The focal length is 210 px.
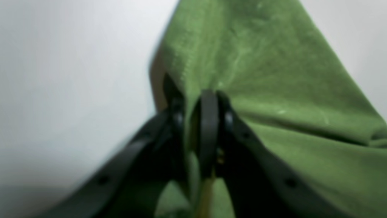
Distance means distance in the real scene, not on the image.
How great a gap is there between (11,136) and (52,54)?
45 mm

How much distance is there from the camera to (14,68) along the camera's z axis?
97 millimetres

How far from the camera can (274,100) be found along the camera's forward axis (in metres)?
0.132

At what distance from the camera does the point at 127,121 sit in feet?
0.375

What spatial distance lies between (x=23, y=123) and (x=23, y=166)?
0.022m

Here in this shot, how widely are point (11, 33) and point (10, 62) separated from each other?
0.013 m

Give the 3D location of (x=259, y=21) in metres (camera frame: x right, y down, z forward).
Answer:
(0.038, -0.050, 0.119)

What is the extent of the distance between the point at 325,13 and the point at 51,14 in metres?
0.169

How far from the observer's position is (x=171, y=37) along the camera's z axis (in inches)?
4.29

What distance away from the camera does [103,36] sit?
0.349 feet

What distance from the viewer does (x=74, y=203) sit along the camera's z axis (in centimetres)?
5.6

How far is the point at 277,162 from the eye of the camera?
7.3 centimetres

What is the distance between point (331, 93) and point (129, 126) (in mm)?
134

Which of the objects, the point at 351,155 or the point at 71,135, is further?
the point at 351,155

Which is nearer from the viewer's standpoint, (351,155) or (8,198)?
(8,198)

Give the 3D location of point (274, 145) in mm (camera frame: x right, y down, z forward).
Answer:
(54, 24, 135)

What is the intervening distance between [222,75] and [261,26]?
3.7 cm

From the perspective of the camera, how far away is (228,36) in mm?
119

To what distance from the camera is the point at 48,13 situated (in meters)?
0.099

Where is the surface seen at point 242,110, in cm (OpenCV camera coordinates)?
(3.1, 0.1, 12.7)
